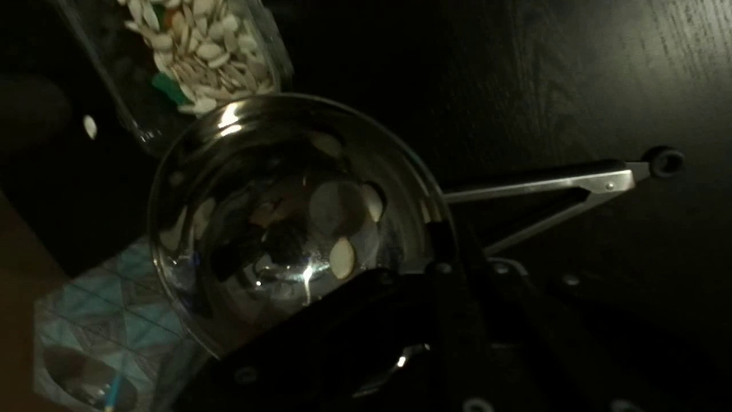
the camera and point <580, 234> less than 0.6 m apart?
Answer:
Yep.
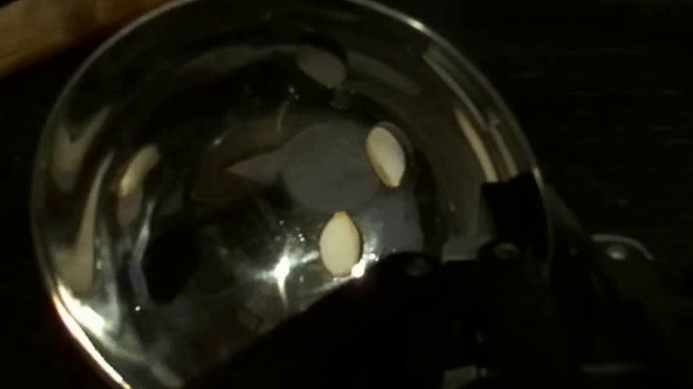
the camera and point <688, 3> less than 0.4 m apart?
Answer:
Yep.
